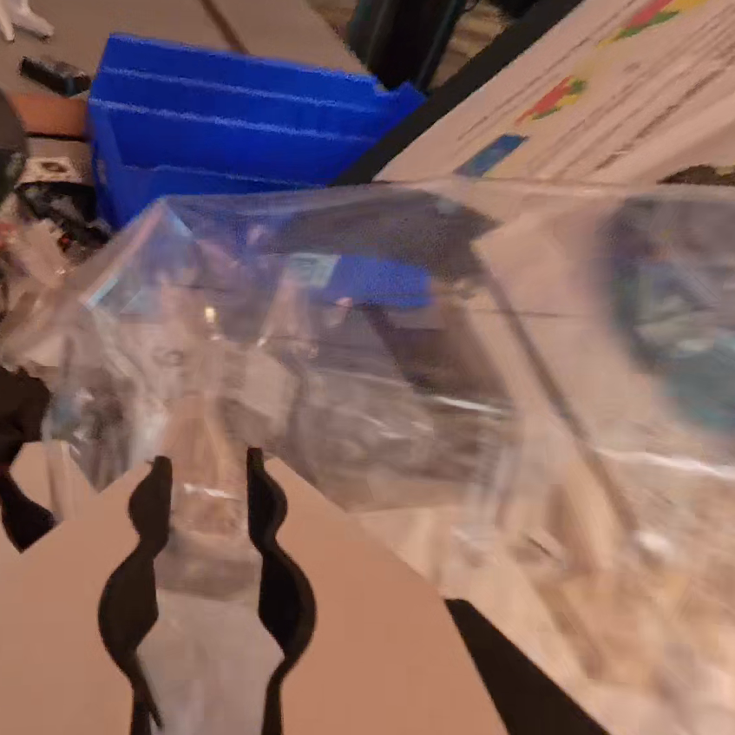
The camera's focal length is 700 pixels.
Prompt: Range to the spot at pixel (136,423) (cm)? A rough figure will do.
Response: approximately 17 centimeters

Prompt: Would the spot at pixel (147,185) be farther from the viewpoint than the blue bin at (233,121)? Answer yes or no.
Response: no

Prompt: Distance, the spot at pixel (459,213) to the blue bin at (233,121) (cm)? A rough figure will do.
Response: approximately 50 centimeters

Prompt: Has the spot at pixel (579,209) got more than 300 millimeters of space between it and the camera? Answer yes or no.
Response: no

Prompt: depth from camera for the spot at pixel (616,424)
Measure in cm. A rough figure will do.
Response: approximately 23 centimeters

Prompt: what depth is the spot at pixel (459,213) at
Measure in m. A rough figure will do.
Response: approximately 0.25 meters

